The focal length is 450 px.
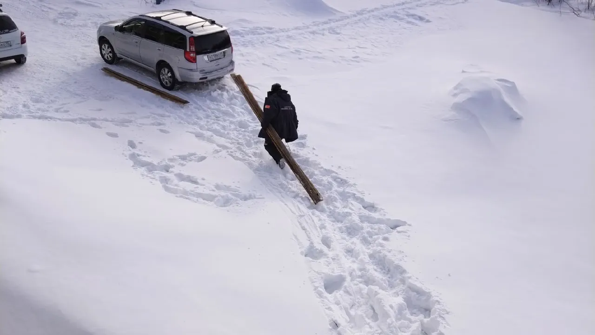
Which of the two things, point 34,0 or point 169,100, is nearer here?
point 169,100

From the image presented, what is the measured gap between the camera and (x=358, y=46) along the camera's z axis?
14688 mm

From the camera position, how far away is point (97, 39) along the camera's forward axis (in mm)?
12203

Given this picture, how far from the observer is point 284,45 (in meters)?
14.1

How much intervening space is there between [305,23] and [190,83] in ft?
21.4

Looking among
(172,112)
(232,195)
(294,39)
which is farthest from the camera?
(294,39)

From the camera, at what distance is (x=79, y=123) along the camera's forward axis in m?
8.81

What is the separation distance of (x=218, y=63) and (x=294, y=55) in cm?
386

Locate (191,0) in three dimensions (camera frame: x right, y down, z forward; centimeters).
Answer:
(-399, -628, 1698)

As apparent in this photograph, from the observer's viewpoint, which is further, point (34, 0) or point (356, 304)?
point (34, 0)

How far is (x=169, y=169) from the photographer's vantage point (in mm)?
7805

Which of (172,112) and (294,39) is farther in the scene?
(294,39)

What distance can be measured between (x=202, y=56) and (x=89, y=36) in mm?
5089

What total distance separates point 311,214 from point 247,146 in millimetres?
2377

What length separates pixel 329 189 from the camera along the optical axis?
7793 mm

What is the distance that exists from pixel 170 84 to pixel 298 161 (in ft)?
12.9

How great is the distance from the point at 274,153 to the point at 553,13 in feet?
52.9

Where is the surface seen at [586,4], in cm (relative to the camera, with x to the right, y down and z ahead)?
(1227, -689, 1916)

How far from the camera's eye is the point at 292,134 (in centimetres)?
820

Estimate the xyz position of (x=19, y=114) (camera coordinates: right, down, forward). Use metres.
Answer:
(-5.38, -1.03, 8.73)

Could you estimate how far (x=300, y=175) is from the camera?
7.72 m

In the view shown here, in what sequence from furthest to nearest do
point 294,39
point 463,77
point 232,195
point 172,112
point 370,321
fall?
1. point 294,39
2. point 463,77
3. point 172,112
4. point 232,195
5. point 370,321

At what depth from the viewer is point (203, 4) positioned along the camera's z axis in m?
16.8
